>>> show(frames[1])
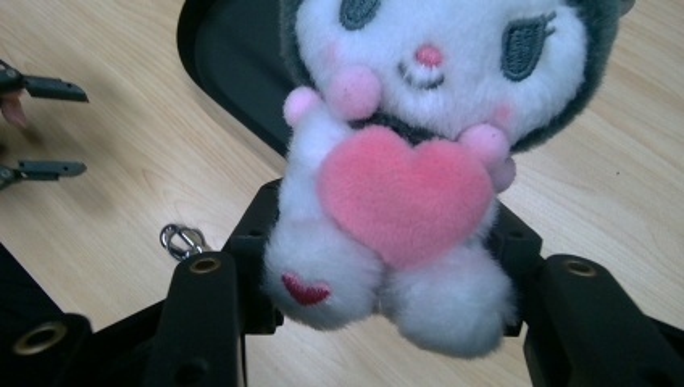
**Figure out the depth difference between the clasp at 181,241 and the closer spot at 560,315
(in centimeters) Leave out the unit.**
24.4

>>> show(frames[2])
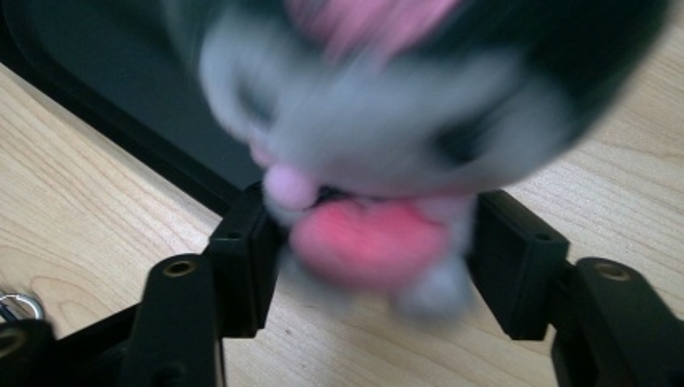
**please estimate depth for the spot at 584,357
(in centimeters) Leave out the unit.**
6.5

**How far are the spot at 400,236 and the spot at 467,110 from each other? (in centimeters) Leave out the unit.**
2.8

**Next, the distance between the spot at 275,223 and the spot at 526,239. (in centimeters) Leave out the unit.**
5.8

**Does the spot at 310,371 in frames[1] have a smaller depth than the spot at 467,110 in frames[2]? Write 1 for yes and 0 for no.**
0

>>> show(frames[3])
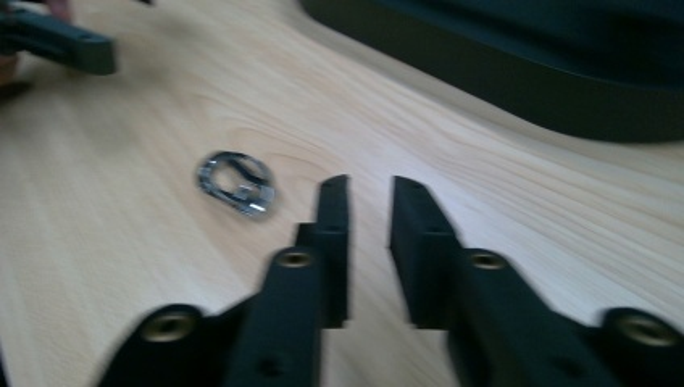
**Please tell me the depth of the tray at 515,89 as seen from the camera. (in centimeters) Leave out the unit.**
15.0

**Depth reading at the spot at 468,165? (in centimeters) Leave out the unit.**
15.2

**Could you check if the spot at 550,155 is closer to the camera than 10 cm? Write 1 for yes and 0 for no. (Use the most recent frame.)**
0

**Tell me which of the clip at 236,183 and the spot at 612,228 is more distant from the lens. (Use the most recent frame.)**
clip at 236,183

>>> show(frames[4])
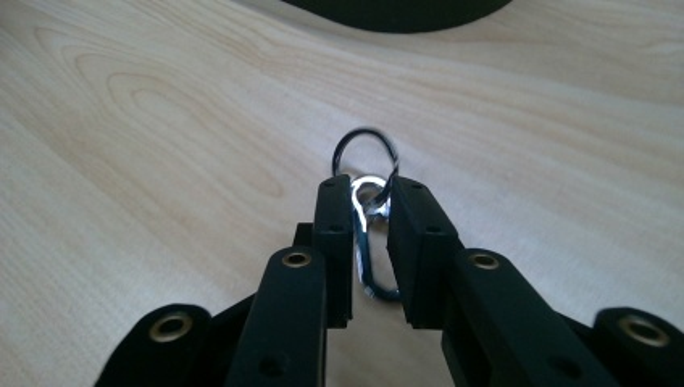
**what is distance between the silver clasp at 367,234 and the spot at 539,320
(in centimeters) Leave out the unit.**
6.5

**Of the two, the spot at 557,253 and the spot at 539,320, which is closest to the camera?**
spot at 539,320

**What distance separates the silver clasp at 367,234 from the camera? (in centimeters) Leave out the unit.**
11.6

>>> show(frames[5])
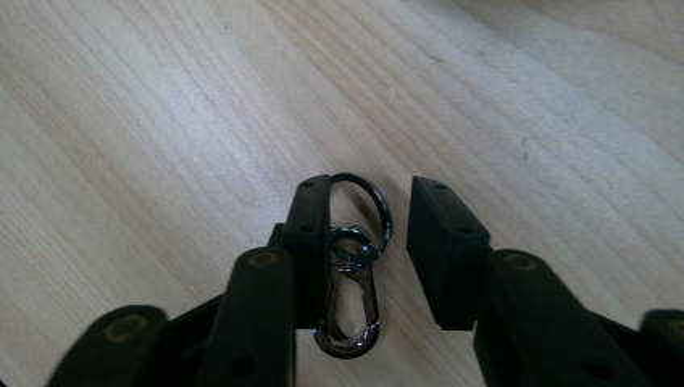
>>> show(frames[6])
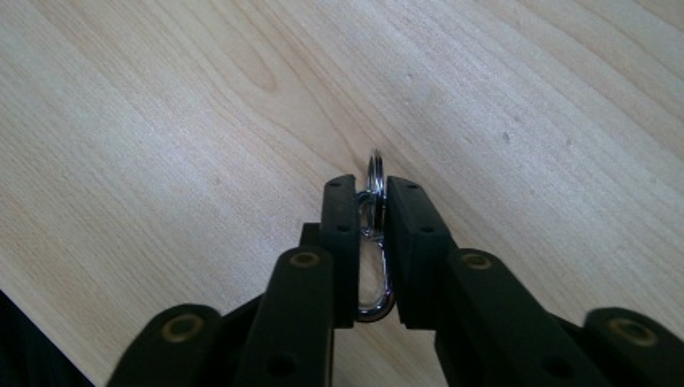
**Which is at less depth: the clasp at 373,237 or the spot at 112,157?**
clasp at 373,237

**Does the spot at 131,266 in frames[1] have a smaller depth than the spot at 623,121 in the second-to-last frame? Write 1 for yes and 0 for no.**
0

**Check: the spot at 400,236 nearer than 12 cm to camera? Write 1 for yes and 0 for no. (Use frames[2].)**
1

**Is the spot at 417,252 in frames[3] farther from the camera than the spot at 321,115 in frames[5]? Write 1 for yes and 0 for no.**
0

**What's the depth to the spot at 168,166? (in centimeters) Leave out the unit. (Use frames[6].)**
13.4

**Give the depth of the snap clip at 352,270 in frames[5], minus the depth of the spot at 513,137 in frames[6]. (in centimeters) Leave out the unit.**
-2.2

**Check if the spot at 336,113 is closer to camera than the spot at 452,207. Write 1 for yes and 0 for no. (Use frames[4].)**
0

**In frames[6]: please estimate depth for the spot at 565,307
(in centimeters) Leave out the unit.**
12.7

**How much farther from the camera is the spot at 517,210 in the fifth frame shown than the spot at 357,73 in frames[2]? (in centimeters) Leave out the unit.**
5.5

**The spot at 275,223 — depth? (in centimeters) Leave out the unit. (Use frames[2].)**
8.9

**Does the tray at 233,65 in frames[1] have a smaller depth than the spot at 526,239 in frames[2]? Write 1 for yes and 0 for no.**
0

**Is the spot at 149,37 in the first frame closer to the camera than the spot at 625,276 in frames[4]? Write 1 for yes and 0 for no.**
0

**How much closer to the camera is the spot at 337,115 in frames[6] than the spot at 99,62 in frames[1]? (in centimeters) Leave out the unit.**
21.7

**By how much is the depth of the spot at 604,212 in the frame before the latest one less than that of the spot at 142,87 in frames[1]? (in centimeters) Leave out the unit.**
22.3

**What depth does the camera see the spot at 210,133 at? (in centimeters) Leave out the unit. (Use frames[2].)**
18.1

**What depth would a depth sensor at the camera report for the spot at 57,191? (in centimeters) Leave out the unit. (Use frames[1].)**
32.9

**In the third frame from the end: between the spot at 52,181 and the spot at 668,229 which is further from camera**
spot at 52,181

